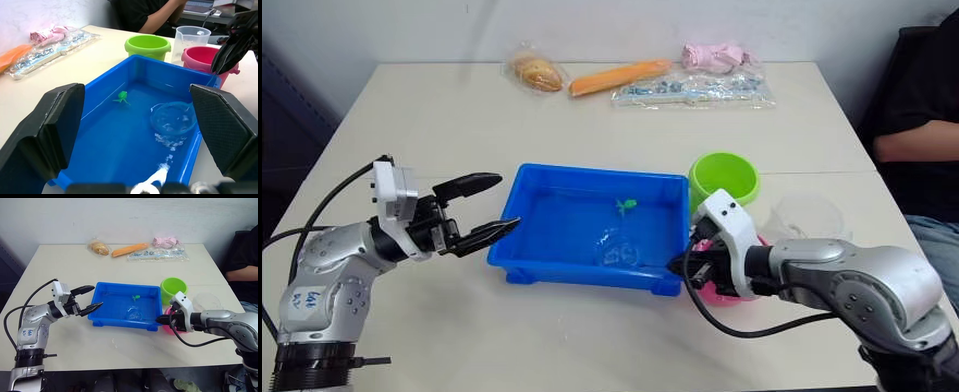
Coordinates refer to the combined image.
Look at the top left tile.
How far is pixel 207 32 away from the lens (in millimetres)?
399

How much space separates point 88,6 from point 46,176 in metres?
0.910

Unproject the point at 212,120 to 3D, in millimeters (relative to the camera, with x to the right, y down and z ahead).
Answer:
(40, 12, 73)

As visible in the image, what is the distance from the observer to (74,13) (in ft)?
2.437

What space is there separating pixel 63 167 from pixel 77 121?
0.073 ft

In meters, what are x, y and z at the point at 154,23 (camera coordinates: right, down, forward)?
(0.176, -0.456, 0.995)

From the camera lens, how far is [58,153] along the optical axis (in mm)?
63

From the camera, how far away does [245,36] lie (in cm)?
21.7

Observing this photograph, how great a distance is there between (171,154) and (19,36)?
0.620 metres

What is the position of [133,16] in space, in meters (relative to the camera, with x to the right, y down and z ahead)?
(0.044, -0.488, 0.974)

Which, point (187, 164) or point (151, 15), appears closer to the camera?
point (187, 164)

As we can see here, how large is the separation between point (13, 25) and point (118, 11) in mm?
671

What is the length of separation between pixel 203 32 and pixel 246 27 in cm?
21.3

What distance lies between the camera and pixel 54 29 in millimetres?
612

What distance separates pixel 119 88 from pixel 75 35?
428 mm

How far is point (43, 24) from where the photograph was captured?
615 mm

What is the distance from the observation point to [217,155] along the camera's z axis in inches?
2.73

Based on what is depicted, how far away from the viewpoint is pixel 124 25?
107.9 cm

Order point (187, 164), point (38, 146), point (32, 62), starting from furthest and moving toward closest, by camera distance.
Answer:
point (32, 62), point (187, 164), point (38, 146)

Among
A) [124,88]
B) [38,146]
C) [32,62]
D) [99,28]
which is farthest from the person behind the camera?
[99,28]

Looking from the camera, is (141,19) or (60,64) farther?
(141,19)

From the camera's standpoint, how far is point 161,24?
1.028m

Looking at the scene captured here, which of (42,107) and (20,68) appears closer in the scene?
(42,107)
